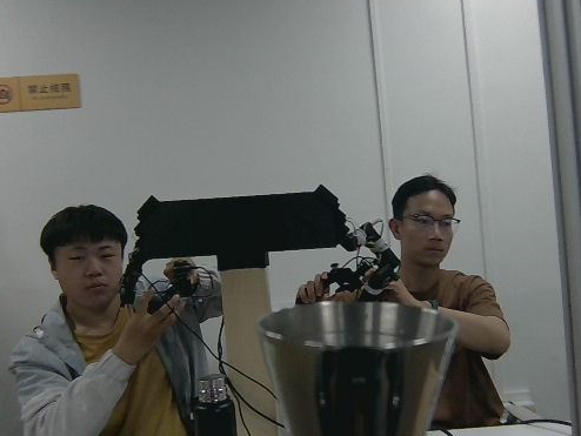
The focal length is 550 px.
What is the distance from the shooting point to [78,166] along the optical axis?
2.424 metres

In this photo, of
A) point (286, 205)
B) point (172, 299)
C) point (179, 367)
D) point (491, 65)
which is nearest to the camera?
point (286, 205)

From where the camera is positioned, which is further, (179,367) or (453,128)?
(453,128)

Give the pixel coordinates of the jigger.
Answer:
(358, 402)

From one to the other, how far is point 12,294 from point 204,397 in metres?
1.833

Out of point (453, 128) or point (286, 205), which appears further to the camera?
point (453, 128)

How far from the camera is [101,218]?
135.4 centimetres

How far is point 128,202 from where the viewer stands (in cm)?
242.7

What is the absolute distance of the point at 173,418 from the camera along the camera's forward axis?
1.351 metres

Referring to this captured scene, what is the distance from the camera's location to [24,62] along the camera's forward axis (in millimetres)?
2424

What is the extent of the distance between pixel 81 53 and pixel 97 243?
1418mm

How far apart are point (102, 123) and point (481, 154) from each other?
1670 millimetres

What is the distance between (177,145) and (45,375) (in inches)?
53.10

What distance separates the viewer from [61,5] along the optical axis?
2.432m

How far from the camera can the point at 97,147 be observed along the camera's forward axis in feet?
7.961

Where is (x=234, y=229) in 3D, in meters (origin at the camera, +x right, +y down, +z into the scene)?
(-0.114, 0.024, 1.128)

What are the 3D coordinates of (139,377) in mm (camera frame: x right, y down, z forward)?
(-369, 391, 1341)

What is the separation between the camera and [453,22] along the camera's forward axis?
2.448 metres
